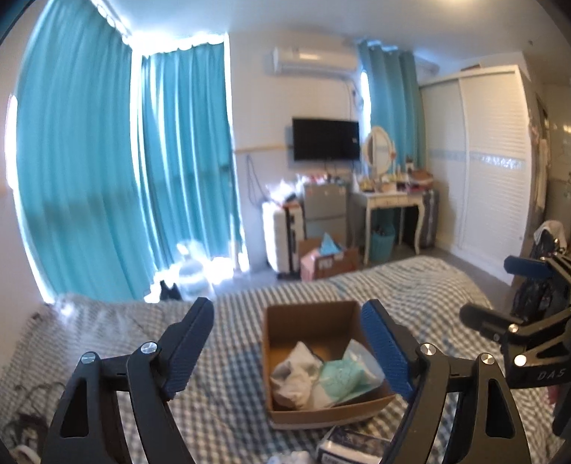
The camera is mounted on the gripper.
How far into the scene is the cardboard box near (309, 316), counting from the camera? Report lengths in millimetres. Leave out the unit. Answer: 439
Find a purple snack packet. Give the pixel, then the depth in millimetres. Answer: not in the image
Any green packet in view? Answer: yes
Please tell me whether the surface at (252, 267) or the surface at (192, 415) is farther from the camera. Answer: surface at (252, 267)
